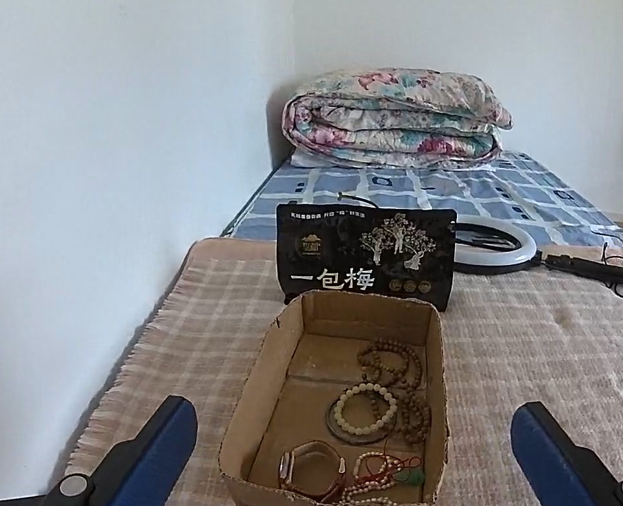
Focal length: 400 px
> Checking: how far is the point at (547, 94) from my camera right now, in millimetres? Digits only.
1476
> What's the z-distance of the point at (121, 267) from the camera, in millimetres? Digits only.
488
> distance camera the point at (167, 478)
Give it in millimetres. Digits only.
88
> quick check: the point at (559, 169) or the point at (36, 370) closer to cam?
point at (36, 370)
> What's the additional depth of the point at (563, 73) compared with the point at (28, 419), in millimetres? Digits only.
1123
